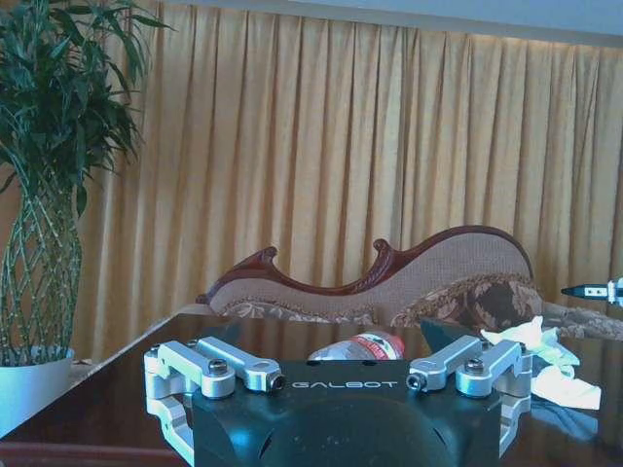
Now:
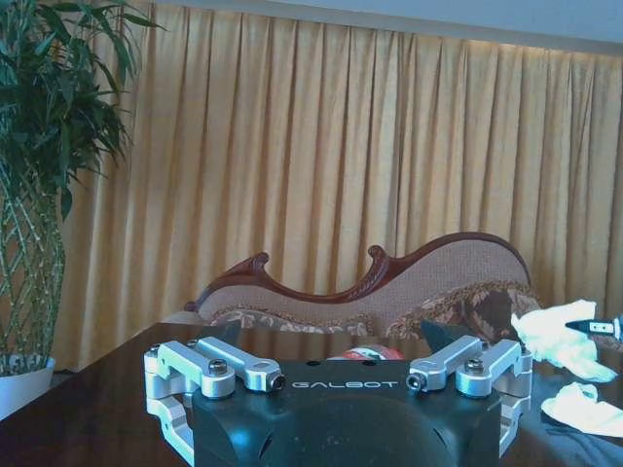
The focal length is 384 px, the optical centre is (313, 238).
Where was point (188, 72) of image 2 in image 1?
[196, 70]
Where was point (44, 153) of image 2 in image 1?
[60, 152]
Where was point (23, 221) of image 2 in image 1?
[42, 218]
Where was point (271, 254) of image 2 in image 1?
[279, 248]
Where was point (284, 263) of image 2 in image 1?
[292, 256]
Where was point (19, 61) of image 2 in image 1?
[36, 65]
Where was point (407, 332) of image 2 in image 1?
[411, 322]
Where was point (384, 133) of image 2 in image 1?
[389, 128]
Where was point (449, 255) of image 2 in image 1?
[452, 248]
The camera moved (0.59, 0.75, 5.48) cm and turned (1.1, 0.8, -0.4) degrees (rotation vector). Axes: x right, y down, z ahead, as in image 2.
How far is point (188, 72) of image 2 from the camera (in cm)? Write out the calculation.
Match in image 1: (196, 70)
Lens distortion: small
Without the rotation = (196, 70) rotated by (-1.1, -0.8, 0.4) degrees = (192, 77)
Shift in y = 77 - 72 = 5 px, too small to triangulate
Estimated depth ≈ 237.7 cm
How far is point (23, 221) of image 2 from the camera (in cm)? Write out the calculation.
Match in image 1: (42, 218)
Lens distortion: small
Without the rotation = (42, 218) rotated by (-1.1, -0.8, 0.4) degrees = (34, 223)
Shift in x = 34 - 23 = 11 px
Pixels from centre = 34 - 313 = -279 px
Depth = (focal length * move right - pixels from centre * move ahead) / shift = (384 * 0.59 - (-279) * 5.48) / 11 = (226.56 - (-1528.92)) / 11 = 1755.48 / 11 = 159.6 cm
